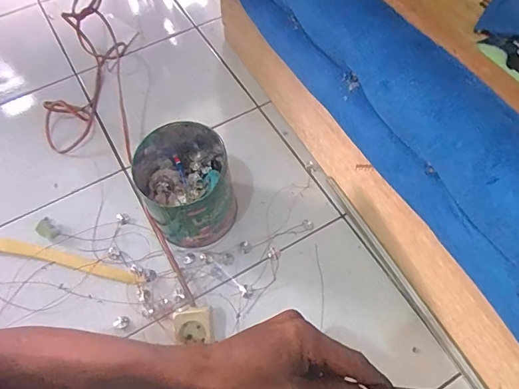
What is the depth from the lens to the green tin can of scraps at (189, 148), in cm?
70.4
